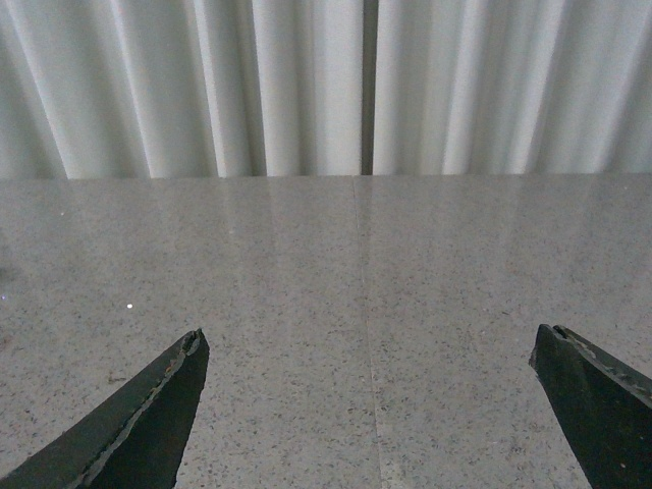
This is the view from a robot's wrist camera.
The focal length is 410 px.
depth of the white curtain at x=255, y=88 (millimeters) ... 632
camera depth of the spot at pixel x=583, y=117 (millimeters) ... 636
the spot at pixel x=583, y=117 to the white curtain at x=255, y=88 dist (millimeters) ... 520
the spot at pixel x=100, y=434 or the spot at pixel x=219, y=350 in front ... spot at pixel x=100, y=434
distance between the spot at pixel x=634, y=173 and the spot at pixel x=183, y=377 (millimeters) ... 794
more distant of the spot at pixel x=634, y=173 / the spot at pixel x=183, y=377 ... spot at pixel x=634, y=173
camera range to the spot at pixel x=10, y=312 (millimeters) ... 364
